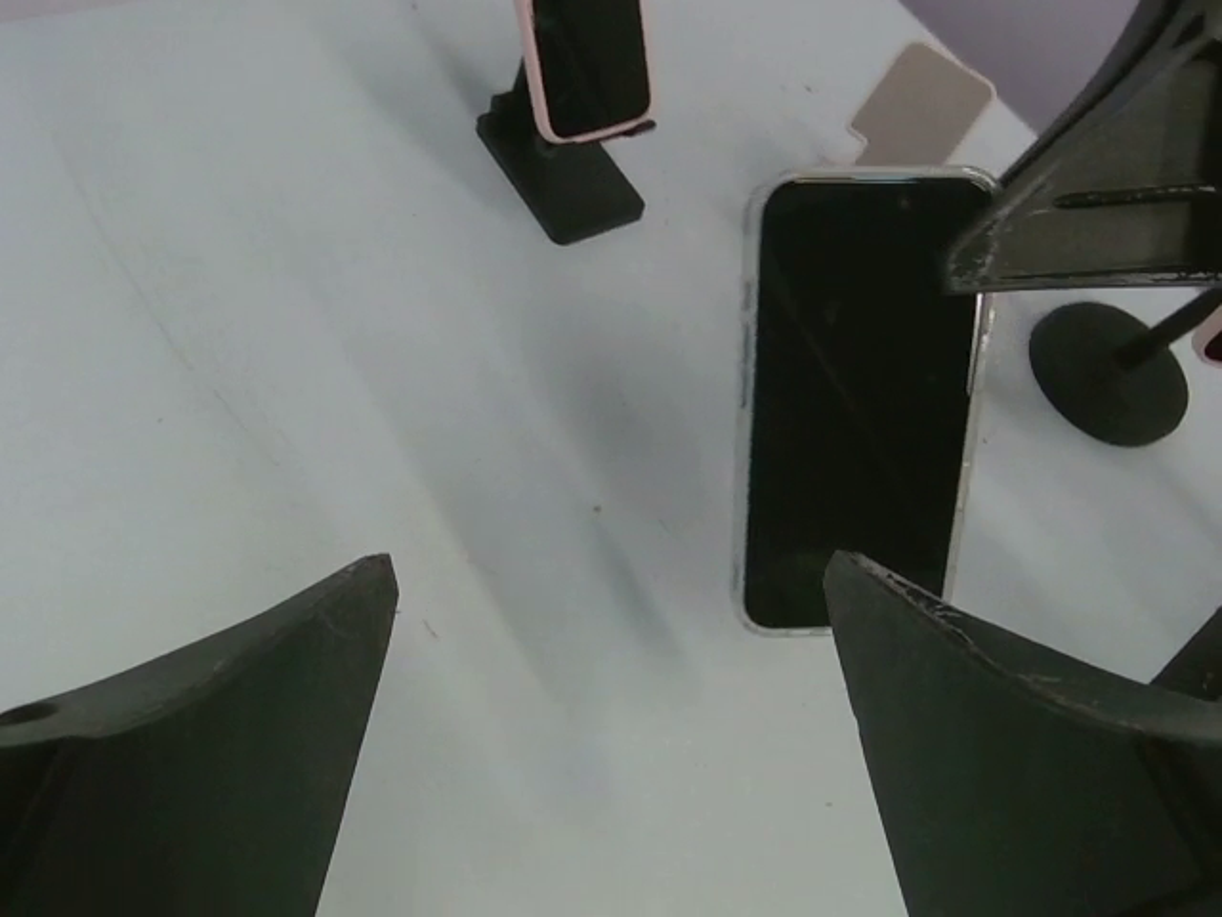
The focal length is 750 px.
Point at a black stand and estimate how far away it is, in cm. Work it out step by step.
Pixel: (575, 190)
Opposite edges: (500, 94), (606, 230)
Size in pixels = sqrt((606 - 500)**2 + (230 - 94)**2) = 172 px
Physical size ~ 11.5 cm
Depth = focal length * physical size / size in pixels = 750 * 11.5 / 172 = 50.1 cm
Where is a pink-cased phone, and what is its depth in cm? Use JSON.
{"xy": [531, 62], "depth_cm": 39.8}
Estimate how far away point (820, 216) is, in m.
0.213
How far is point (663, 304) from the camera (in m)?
0.465
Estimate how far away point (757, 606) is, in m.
0.251
